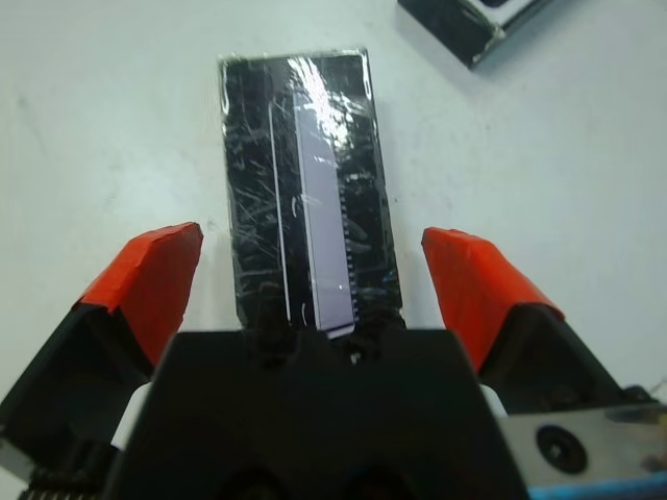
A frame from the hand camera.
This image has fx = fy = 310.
which farther the spot at pixel x=57, y=398 or the spot at pixel x=413, y=92:
The spot at pixel x=413, y=92
Euclidean the spot at pixel x=504, y=18–the spot at pixel x=57, y=398:
19 cm
farther target (the spot at pixel x=649, y=303, the spot at pixel x=564, y=339):
The spot at pixel x=649, y=303
the spot at pixel x=198, y=315 z distance from camera:
14 cm
